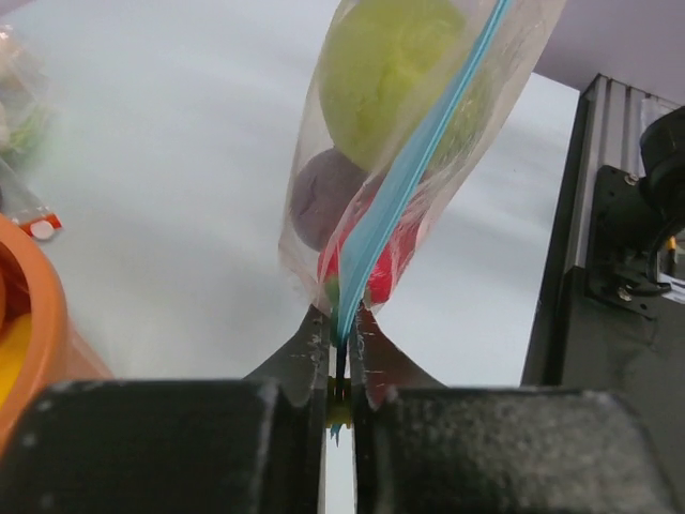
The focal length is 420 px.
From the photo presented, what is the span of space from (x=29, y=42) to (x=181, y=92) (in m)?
0.19

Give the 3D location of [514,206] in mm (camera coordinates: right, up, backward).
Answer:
(186, 60, -461)

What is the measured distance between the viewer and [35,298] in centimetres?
16.3

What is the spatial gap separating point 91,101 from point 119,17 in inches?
6.52

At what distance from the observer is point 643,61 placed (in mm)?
593

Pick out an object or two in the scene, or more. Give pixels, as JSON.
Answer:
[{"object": "red chili pepper", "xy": [393, 257]}, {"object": "dark purple round fruit", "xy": [323, 198]}, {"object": "light green pear-like fruit", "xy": [391, 63]}]

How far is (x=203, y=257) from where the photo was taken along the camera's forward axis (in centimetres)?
36.8

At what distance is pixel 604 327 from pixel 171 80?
20.88 inches

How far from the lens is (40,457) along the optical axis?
0.03 metres

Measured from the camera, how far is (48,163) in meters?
0.40

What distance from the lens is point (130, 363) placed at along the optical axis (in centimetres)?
31.2

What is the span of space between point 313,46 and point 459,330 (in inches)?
16.76

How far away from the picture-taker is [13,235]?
6.90 inches

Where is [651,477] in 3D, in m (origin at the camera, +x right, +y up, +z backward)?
(0.022, -0.016, -0.031)

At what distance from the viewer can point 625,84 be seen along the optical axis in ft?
2.04

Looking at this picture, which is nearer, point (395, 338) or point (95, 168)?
point (395, 338)

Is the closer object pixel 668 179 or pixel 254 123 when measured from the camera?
pixel 668 179

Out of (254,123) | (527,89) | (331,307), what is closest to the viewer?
(331,307)
